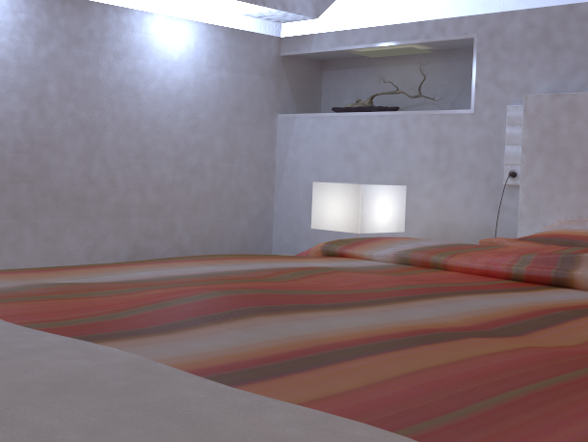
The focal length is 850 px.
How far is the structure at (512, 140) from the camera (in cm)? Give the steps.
Opposite edges: (514, 105), (511, 185)
Actual span ≈ 28.9 cm
Span in pixels = √((514 - 511)² + (185 - 105)²) = 80 px
Depth = focal length · actual span / span in pixels = 850 · 28.9 / 80 = 307.1 cm
